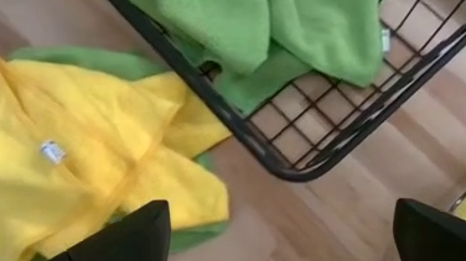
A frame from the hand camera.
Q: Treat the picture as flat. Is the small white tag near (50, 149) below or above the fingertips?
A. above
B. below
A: A
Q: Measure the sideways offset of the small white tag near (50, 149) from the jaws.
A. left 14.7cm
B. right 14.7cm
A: A
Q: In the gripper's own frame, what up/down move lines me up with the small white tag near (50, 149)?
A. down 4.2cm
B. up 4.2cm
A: A
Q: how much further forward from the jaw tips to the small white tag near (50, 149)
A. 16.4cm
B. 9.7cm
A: A
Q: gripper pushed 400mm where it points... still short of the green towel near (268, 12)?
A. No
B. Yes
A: A
